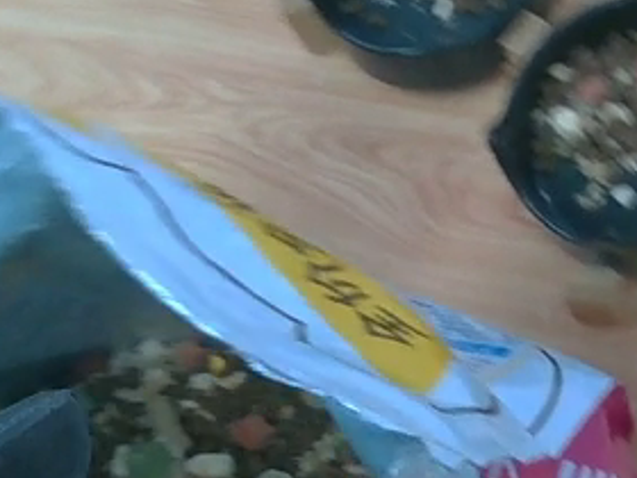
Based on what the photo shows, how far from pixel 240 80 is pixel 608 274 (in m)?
0.241

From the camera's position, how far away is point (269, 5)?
0.579 m

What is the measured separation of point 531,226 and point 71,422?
0.362 m

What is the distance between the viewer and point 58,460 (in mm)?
139

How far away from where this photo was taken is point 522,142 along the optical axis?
1.454 ft

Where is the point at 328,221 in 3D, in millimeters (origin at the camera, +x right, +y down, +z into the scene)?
(7, -9, 520)

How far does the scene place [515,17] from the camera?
1.525 ft

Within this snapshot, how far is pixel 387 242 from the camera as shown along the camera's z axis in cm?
50.3

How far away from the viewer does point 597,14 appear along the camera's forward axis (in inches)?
17.47

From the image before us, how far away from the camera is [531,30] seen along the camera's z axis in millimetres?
464

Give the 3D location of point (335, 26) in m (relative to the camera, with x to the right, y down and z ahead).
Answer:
(0.010, -0.105, 0.494)

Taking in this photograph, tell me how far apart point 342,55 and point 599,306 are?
0.204 m

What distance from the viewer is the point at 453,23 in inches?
19.68

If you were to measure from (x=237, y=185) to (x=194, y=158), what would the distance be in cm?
3.4

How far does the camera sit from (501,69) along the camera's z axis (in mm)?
502

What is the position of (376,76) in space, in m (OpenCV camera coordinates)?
(0.032, -0.085, 0.522)
